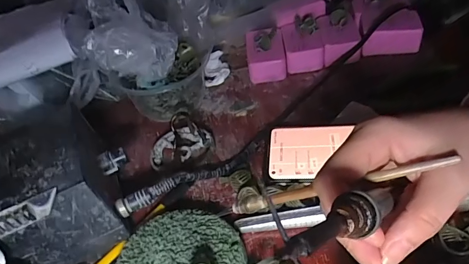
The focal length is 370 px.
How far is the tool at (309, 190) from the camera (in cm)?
23.2
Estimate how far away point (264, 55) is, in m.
0.456
